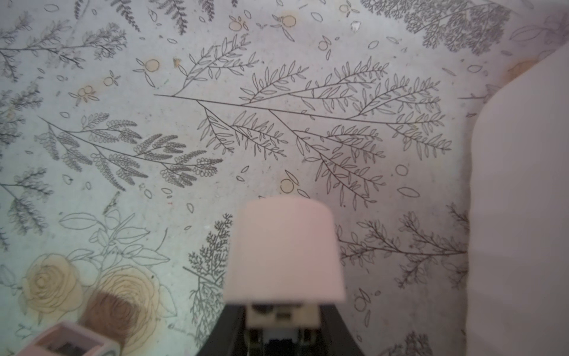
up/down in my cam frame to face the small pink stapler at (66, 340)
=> down
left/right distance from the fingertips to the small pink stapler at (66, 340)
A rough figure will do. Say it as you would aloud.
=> nine centimetres to the left
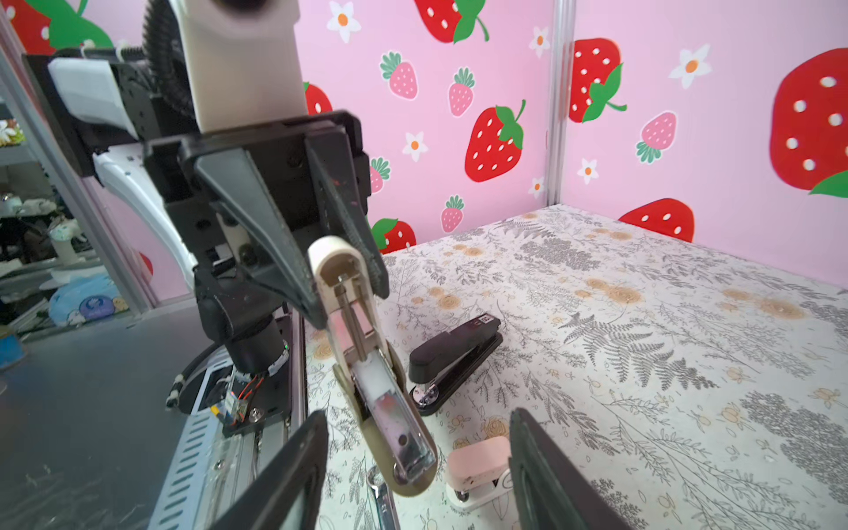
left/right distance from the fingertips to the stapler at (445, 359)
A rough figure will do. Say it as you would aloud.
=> three centimetres to the right
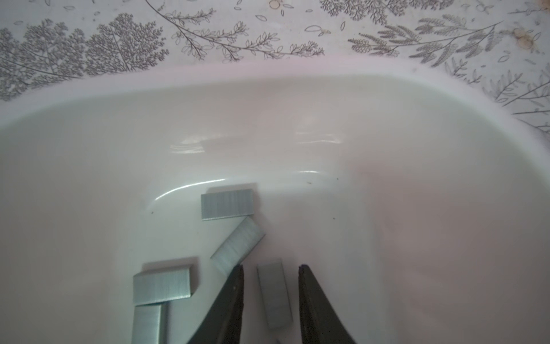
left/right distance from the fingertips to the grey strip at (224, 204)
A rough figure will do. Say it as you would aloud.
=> two centimetres to the left
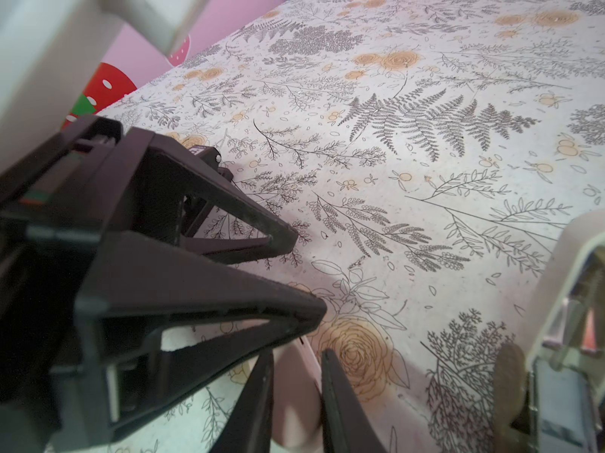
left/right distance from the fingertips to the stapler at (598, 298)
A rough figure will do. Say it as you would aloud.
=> ten centimetres to the right
